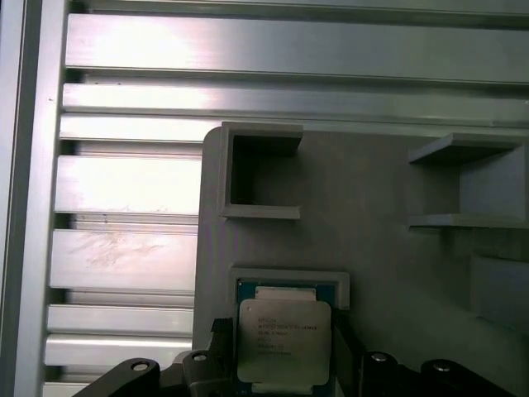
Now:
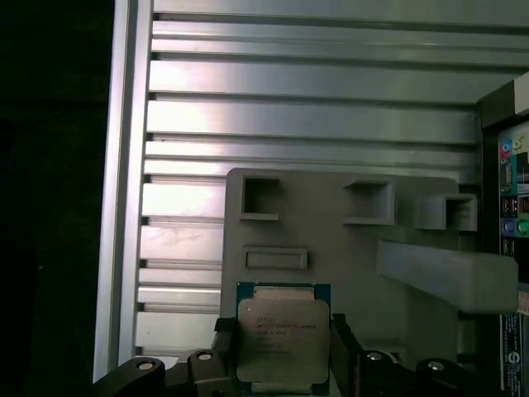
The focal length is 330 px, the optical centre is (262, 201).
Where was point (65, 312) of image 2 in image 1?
hidden
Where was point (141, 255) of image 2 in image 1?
[53, 282]
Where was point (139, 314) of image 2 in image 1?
[46, 386]
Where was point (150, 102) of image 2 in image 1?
[72, 17]
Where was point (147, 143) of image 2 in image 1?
[66, 86]
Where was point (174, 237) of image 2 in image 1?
[111, 250]
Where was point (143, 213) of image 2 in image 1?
[58, 208]
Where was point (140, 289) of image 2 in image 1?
[48, 340]
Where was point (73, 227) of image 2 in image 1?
hidden
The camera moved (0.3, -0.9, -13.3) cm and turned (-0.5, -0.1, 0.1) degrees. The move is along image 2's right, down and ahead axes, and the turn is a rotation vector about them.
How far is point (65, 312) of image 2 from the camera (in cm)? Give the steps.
In image 1: hidden, so can't triangulate
Depth by eye ≈ 111.7 cm
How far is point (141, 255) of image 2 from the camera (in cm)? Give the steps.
In image 1: (53, 282)
Lens distortion: small
Without the rotation = (53, 282) rotated by (0.5, 0.1, -0.1) degrees = (54, 279)
Parallax in x = 54 − 141 = -87 px
Pixels from centre = 54 − 262 = -208 px
Depth = (focal length × move right − pixels from centre × move ahead) / parallax = (330 × 0.3 − (-208) × (-13.3)) / (-87) = (99 − 2766.4) / (-87) = -2667.4 / (-87) = 30.7 cm
